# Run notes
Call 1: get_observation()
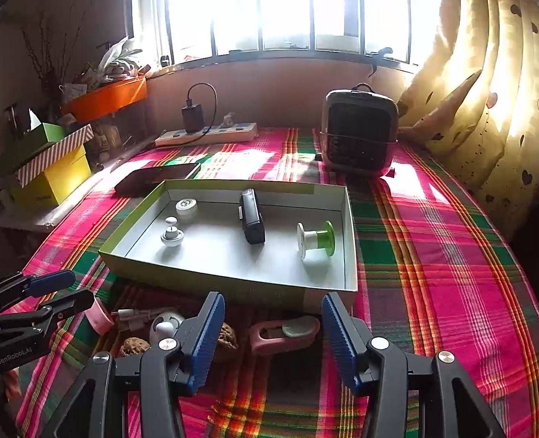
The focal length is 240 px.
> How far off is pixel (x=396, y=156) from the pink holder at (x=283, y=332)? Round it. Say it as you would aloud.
forty-four centimetres
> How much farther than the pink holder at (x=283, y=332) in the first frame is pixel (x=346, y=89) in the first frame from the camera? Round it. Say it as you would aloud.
forty centimetres
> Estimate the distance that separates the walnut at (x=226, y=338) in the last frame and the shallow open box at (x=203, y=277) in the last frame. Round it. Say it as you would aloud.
five centimetres
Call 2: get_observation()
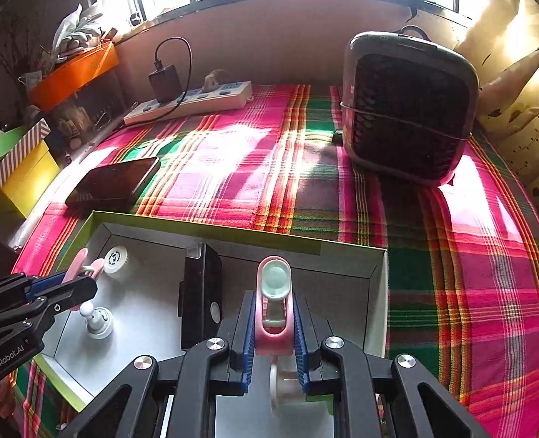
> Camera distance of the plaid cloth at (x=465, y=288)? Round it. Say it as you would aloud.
thirteen centimetres
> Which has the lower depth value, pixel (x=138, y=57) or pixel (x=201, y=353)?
pixel (x=201, y=353)
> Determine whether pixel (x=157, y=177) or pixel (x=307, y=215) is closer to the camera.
pixel (x=307, y=215)
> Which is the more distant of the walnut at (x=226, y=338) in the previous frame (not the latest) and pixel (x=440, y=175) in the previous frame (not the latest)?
pixel (x=440, y=175) in the previous frame (not the latest)
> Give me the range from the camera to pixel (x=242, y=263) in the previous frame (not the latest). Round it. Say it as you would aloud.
twenty-two centimetres
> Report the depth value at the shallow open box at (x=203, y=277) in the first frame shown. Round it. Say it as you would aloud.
seventeen centimetres
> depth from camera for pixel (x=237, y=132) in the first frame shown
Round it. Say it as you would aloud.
fifty-one centimetres
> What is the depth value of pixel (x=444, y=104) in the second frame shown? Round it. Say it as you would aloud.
thirteen centimetres
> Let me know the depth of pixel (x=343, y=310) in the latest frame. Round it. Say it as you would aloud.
thirteen centimetres
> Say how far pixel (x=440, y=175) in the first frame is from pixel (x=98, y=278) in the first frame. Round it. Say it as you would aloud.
fifty-nine centimetres
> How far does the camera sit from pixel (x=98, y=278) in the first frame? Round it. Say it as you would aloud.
twenty-one centimetres
